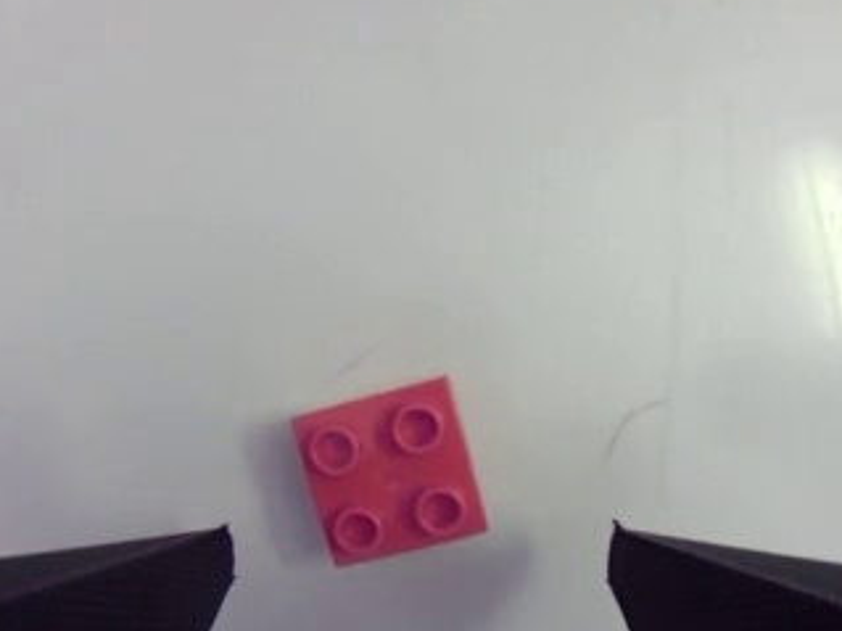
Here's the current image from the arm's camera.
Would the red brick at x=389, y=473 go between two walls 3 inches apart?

yep

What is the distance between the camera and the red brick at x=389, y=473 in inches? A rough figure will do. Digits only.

5

